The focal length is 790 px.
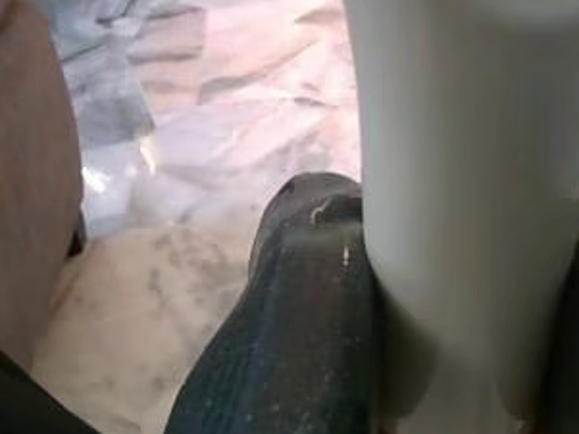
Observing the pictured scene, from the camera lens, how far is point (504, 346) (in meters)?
0.075

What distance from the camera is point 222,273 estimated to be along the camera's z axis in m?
1.361

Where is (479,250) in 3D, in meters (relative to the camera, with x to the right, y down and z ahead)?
(0.016, 0.003, 0.066)

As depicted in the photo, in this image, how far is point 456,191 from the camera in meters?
0.062

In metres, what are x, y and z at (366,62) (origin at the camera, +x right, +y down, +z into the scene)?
(0.006, -0.013, 0.065)

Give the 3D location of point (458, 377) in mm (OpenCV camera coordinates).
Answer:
(17, 16, 78)

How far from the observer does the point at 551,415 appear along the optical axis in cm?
7.4

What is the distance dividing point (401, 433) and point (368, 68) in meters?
0.043

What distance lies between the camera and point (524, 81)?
58 mm

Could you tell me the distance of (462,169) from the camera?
6.1 centimetres

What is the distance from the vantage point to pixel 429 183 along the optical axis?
6.4cm

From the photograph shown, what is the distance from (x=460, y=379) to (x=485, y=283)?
14 mm

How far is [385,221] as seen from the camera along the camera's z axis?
0.234ft

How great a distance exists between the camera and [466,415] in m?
0.082
